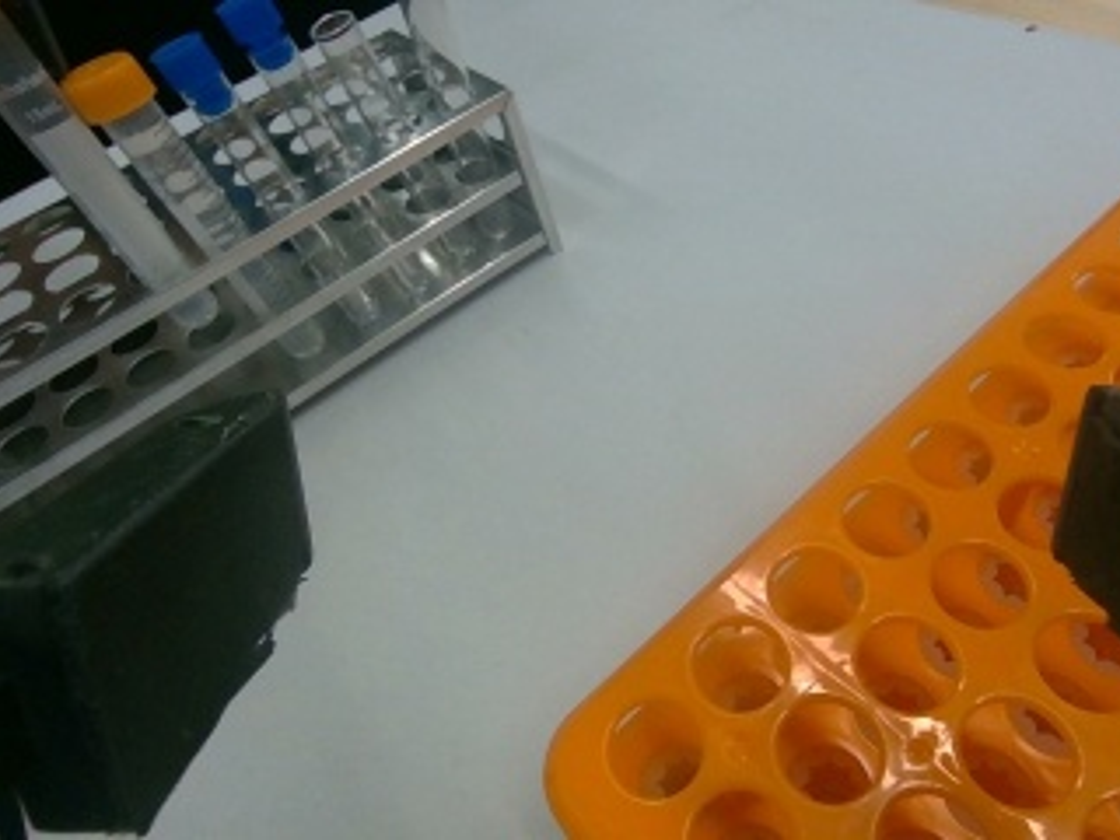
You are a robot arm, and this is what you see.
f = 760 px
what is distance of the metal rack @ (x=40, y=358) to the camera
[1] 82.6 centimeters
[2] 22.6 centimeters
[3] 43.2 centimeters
[2]
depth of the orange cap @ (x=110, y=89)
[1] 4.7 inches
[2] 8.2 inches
[2]
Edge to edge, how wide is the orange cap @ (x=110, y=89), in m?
0.020 meters
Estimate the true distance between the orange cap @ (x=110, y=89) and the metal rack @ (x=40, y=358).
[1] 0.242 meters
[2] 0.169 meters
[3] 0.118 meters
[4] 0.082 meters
[4]
